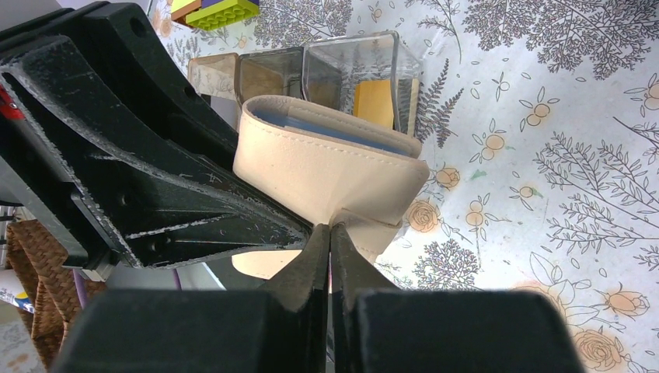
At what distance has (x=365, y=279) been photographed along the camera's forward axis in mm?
85

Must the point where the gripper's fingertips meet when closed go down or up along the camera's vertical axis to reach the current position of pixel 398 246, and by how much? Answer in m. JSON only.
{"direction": "down", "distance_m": 0.032}

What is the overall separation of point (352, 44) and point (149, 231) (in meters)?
0.19

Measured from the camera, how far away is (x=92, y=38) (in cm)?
12.7

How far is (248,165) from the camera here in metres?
0.14

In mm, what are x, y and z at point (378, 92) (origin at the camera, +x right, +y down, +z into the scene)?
(40, -88, 300)

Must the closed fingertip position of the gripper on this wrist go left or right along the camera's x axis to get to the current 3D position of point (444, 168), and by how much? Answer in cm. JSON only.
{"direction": "right", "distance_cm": 9.3}

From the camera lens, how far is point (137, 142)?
4.82 inches

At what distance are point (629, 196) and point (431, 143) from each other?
13.4cm

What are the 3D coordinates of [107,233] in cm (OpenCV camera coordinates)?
(-9.5, 1.8, 14.0)

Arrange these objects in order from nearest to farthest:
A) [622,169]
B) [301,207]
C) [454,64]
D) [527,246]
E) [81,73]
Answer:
[81,73]
[301,207]
[622,169]
[527,246]
[454,64]

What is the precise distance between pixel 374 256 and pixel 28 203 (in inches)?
5.51

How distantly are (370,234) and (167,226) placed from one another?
0.292ft

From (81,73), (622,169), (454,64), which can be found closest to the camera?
(81,73)

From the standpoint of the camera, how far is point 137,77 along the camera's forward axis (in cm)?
13.6

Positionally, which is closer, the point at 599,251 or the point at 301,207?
the point at 301,207

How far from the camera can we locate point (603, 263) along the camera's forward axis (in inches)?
8.69

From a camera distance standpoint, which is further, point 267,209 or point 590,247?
point 590,247

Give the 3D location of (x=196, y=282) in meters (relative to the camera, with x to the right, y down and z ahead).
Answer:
(-0.194, 0.131, 0.476)

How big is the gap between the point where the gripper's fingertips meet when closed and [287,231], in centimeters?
2.0

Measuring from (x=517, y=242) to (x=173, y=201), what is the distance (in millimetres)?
233

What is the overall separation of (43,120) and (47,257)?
26.54 inches

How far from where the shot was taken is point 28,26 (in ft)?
0.38

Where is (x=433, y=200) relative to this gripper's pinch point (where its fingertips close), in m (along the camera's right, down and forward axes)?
(0.085, -0.009, 0.134)

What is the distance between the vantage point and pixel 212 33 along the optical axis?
1.420 ft

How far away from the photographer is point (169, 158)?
12.9 cm

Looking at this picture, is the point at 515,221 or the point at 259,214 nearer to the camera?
the point at 259,214
